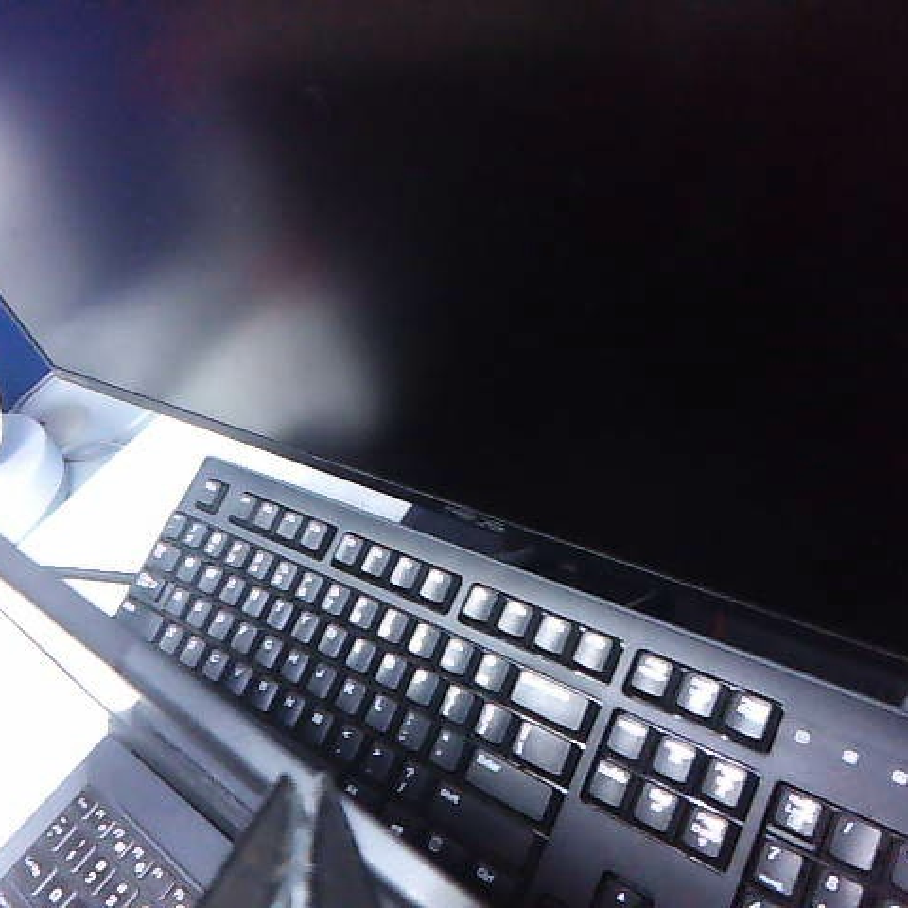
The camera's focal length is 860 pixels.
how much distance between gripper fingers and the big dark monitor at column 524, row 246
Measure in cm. 15.0 cm.
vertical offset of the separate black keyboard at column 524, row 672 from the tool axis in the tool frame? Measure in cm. 20.0 cm down.
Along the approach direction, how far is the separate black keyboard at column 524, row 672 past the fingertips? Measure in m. 0.213 m.
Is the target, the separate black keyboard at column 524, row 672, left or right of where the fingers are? Right.
